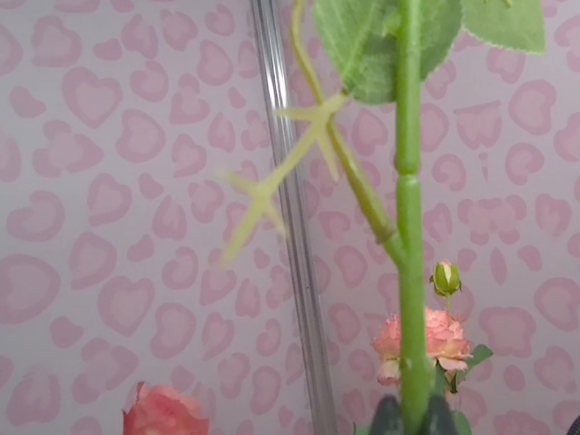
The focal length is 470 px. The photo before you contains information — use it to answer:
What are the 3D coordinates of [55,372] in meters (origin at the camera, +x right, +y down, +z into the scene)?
(-0.262, 0.164, 0.679)

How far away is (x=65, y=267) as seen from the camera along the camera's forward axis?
689 millimetres

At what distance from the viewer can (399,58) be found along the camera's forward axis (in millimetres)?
98

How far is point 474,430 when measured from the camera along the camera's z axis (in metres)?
0.760

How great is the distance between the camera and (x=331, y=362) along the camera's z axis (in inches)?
37.27

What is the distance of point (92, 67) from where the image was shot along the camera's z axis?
27.97 inches

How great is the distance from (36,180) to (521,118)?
2.060 ft

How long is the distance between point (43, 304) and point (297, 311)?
1.328 ft

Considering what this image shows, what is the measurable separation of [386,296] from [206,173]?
1.168 feet

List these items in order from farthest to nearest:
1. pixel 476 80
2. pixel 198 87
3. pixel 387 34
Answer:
pixel 198 87, pixel 476 80, pixel 387 34

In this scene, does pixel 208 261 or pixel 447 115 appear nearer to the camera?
pixel 447 115

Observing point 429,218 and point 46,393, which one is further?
point 429,218

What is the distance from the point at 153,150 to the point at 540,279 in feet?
1.942

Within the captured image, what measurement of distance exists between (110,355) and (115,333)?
25 mm

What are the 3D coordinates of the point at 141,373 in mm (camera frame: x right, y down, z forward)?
(-186, 190, 745)

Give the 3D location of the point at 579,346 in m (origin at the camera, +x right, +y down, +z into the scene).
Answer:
(0.405, 0.173, 0.612)

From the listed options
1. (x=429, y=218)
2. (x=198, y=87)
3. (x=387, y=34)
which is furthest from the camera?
(x=198, y=87)

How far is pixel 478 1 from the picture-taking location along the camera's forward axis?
0.105 metres

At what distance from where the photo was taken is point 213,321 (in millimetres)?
820

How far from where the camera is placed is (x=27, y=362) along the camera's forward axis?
66.2 centimetres

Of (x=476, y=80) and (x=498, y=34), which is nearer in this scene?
(x=498, y=34)

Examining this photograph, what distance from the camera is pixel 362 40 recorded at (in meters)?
0.103

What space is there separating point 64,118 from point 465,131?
1.775 ft
